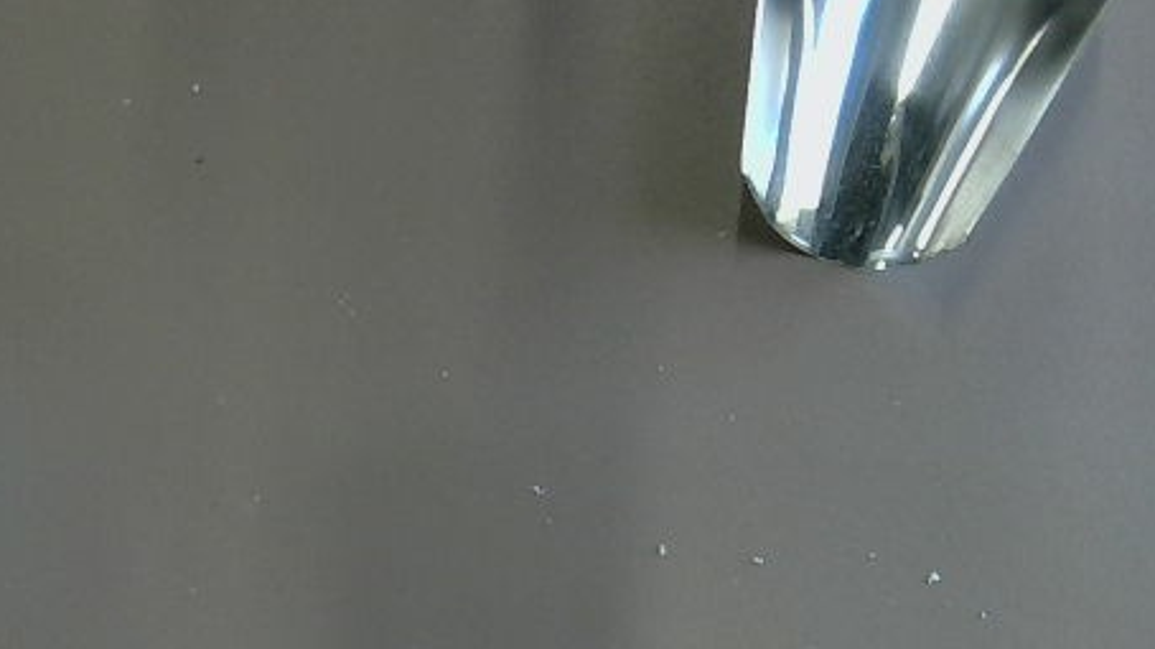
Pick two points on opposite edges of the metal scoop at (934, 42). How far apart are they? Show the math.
Physical size ≈ 8.8 cm
Endpoints: (755, 20), (1076, 60)
Size in the image = √((1076 − 755)² + (60 − 20)²) = 323 px
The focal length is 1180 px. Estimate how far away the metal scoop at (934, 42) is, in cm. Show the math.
Distance = focal length × physical size / size in the image = 1180 × 8.8 / 323 = 32.1 cm
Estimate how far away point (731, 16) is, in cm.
35.5
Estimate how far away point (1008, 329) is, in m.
0.34
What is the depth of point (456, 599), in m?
0.36
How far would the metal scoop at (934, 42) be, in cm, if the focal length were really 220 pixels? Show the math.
Distance = focal length × physical size / size in the image = 220 × 8.8 / 323 = 6.0 cm
